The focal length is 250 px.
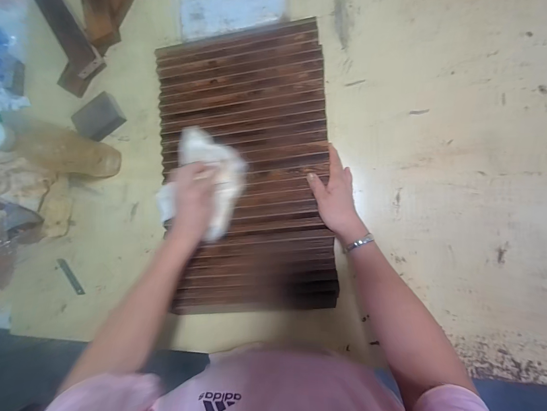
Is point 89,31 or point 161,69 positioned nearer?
point 161,69

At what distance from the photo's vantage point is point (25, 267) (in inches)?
22.94

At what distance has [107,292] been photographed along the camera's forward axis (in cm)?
53.9

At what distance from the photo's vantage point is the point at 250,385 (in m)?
0.274

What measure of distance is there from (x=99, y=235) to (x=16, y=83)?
427 mm

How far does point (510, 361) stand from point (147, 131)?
0.817m

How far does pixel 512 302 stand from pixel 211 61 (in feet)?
2.248

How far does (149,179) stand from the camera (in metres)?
0.546

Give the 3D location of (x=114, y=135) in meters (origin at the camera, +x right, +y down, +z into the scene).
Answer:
(-0.357, -0.155, 0.557)

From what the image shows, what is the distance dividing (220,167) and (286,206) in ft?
0.444

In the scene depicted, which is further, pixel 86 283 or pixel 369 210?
pixel 86 283

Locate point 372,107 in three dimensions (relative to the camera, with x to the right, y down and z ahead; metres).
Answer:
(0.189, -0.186, 0.474)

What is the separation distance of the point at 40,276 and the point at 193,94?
0.543 m

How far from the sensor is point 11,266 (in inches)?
23.74

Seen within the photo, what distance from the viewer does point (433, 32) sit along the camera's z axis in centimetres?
46.8

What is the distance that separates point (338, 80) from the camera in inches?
18.99

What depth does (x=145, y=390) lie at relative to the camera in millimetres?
287

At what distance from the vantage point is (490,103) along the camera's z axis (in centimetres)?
44.3

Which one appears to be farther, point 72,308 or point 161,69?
point 72,308

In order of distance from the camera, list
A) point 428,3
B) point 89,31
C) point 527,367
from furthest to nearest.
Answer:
point 89,31
point 428,3
point 527,367

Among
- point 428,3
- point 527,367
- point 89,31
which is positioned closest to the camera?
point 527,367

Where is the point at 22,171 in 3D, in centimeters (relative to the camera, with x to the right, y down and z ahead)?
(-53.3, -7.1, 52.8)

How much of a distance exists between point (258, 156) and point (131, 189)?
1.008 feet
